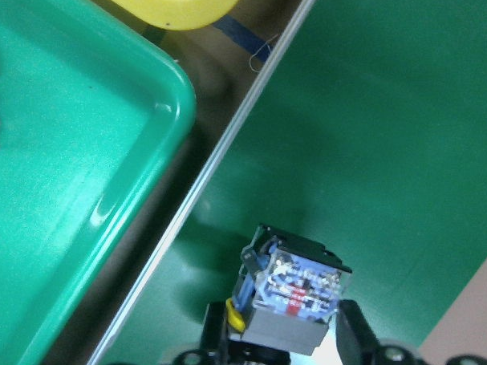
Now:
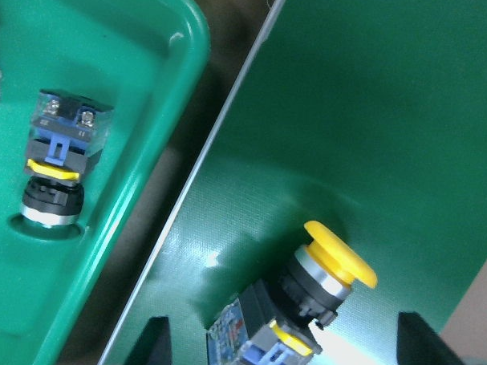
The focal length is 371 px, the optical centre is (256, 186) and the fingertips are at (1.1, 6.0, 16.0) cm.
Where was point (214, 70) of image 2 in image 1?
[199, 127]
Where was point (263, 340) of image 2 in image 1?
out of view
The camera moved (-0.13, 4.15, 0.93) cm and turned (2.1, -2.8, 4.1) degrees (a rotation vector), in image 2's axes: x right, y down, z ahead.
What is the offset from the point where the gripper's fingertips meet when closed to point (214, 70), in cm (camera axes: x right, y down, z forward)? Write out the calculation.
In image 1: (199, 127)
Lens distortion: small
Corrected for the turn = (199, 127) rotated by (-2.1, 2.8, -4.1) degrees = (214, 145)
Disparity in y = 145 - 70 = 75 px
Pixels from centre = 145 - 186 = -41 px
Depth = (focal length * move down - pixels from centre * move ahead) / disparity = (371 * 4.15 - (-41) * 0.93) / 75 = (1539.65 - (-38.13)) / 75 = 1577.78 / 75 = 21.0 cm
Right of the camera = (x - centre x) * depth / focal length = (214 - 256) * 21.0 / 371 = -2.4 cm
Down from the camera = (y - centre y) * depth / focal length = (70 - 186) * 21.0 / 371 = -6.6 cm
From the fingertips = (right, down, depth) - fingertips = (-2.4, -6.6, 21.0) - (1.1, 6.0, 16.0) = (-3.5, -12.6, 5.0) cm
Would the fingertips close on that exact spot? no
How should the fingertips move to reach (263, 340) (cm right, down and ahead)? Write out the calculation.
In image 1: out of view, so can't triangulate
Depth ~ 15.1 cm
Right of the camera = (x - centre x) * depth / focal length = (263 - 256) * 15.1 / 371 = 0.3 cm
Down from the camera = (y - centre y) * depth / focal length = (340 - 186) * 15.1 / 371 = 6.3 cm
From the fingertips = (right, down, depth) - fingertips = (0.3, 6.3, 15.1) - (1.1, 6.0, 16.0) = (-0.8, 0.3, -0.9) cm
Would the fingertips close on that exact spot? yes
